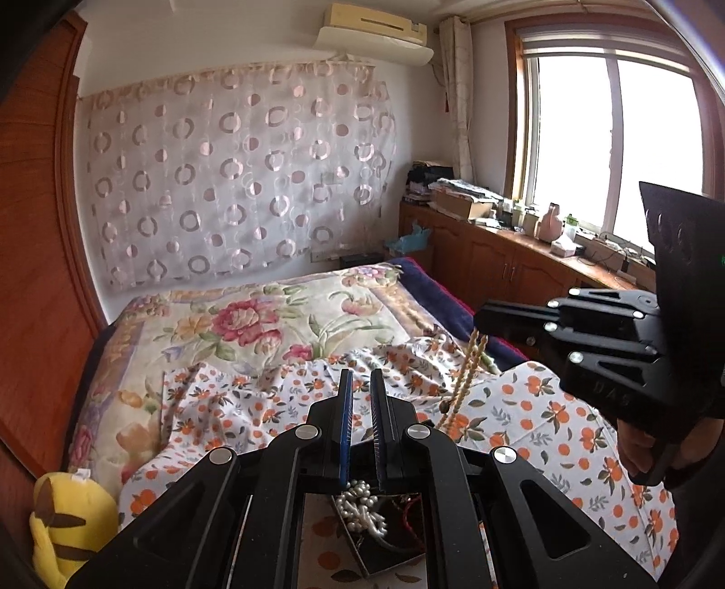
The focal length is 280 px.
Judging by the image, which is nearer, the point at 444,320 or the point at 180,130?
the point at 444,320

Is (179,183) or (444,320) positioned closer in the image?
(444,320)

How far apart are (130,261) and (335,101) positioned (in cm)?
183.1

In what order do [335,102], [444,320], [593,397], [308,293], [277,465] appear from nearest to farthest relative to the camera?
[277,465] < [593,397] < [444,320] < [308,293] < [335,102]

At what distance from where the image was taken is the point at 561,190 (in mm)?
1365

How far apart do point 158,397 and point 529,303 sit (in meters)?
1.651

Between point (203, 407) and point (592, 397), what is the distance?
2.381ft

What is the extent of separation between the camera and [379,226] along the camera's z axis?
7.026 feet

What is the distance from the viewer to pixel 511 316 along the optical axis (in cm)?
14.1

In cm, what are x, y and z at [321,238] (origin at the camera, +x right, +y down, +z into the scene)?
(-30.6, -52.1, 203.9)

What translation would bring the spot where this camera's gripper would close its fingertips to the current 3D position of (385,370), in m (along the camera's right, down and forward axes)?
(0.068, 0.145, 0.661)

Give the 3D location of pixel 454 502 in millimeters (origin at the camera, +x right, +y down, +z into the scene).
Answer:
(22, 45, 51)

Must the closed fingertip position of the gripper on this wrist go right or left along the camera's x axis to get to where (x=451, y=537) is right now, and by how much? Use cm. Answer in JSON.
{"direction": "right", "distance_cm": 1.9}

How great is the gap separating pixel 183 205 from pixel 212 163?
1.114ft

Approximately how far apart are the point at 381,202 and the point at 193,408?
1.948 metres

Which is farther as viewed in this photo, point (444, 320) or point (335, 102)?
point (335, 102)

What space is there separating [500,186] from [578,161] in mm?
651

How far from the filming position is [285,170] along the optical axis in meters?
1.683

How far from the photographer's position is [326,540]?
0.657 ft

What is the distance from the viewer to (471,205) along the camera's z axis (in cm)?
154.1

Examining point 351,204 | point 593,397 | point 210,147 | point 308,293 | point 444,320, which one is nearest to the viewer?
point 593,397

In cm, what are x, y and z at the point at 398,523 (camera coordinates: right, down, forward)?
(3.5, 20.8, 20.8)

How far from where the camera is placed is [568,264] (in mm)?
1044

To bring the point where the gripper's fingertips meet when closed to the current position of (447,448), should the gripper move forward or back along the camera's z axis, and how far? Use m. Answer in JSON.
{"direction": "back", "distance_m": 0.060}

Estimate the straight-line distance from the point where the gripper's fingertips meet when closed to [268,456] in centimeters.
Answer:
6.9

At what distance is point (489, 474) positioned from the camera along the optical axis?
2.50 inches

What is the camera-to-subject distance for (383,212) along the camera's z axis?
2126mm
